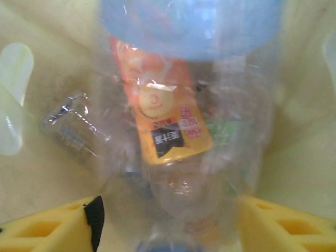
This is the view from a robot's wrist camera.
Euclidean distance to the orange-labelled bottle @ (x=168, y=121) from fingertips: 4.5 cm
